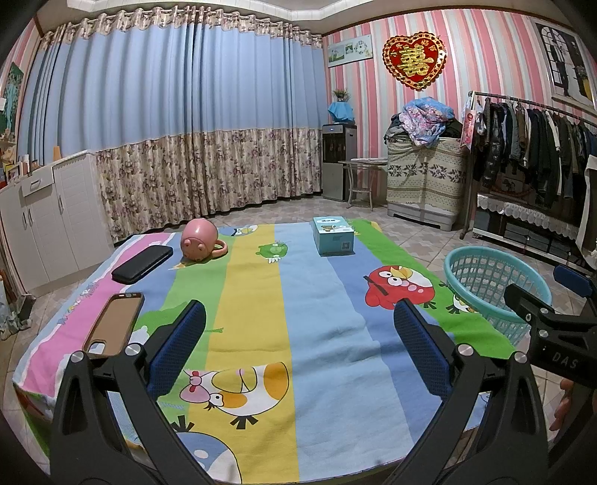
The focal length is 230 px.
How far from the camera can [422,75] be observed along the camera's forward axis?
6.010ft

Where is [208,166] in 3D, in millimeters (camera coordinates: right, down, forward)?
(-966, -756, 2266)

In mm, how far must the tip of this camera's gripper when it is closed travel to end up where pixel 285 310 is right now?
183

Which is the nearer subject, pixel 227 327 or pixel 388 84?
pixel 227 327

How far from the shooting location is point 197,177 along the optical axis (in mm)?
2199

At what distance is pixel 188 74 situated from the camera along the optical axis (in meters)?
1.74

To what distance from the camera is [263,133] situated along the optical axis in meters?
2.56

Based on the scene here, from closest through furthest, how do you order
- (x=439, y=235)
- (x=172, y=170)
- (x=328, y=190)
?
1. (x=439, y=235)
2. (x=172, y=170)
3. (x=328, y=190)

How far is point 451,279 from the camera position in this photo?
1.014 feet

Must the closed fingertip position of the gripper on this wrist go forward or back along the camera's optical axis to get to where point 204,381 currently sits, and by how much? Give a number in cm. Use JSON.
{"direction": "forward", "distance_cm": 4.1}

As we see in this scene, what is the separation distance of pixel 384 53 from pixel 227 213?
2809mm

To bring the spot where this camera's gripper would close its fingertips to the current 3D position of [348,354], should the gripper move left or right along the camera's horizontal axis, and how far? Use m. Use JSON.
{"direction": "right", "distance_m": 0.052}

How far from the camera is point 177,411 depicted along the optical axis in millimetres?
140

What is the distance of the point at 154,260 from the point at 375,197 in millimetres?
2654

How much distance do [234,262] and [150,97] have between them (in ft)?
7.42

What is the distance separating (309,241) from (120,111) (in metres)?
2.29

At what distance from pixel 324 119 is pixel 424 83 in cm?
153.3

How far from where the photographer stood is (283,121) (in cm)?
264.9

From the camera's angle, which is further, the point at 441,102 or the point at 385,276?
the point at 441,102

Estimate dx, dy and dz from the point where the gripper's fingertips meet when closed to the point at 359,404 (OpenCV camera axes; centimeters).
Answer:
(5.4, 11.1, 2.6)

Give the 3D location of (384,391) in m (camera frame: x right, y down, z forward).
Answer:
(0.079, 0.142, 0.166)

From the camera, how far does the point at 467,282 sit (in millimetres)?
420

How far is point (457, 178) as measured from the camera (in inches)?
64.79

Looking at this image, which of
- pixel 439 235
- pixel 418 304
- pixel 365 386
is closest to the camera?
pixel 365 386

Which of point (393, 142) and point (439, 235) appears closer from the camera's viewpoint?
point (439, 235)

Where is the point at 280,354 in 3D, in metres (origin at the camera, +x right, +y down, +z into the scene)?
(-0.019, 0.126, 0.227)

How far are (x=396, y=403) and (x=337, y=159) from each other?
9.735ft
